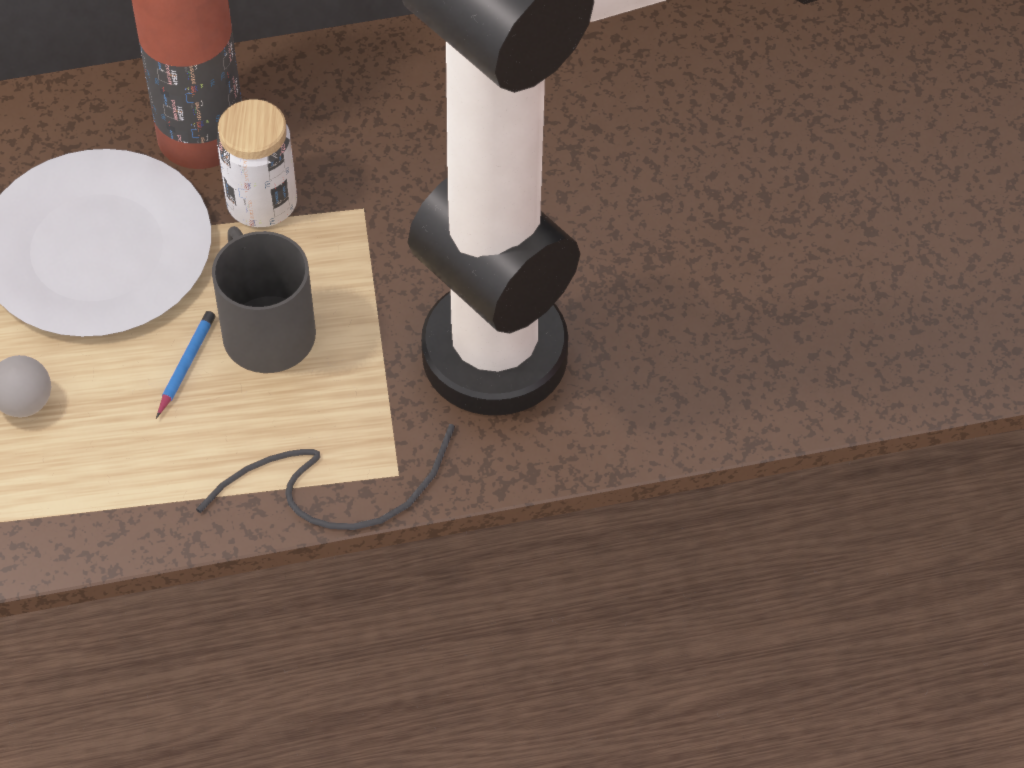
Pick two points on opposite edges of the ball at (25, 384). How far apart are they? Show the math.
Real size ≈ 5.5 cm
Edge pixels: (25, 356), (25, 416)
Size in the image = 416 − 356 = 60 px
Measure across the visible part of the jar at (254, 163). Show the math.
Real size ≈ 6.8 cm
Edge pixels: (221, 168), (292, 158)
Size in the image = √((292 − 221)² + (168 − 158)²) = 72 px
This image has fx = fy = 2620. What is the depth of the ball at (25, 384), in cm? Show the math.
Depth = focal length × real size / size in the image = 2620 × 5.5 / 60 = 240.2 cm
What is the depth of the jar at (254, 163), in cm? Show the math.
Depth = focal length × real size / size in the image = 2620 × 6.8 / 72 = 247.4 cm
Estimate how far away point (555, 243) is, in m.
2.252
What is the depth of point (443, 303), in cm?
243.8
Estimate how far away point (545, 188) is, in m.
2.556
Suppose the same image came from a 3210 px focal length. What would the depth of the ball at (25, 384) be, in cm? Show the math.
Depth = focal length × real size / size in the image = 3210 × 5.5 / 60 = 294.2 cm
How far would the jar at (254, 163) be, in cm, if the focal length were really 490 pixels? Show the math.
Depth = focal length × real size / size in the image = 490 × 6.8 / 72 = 46.3 cm
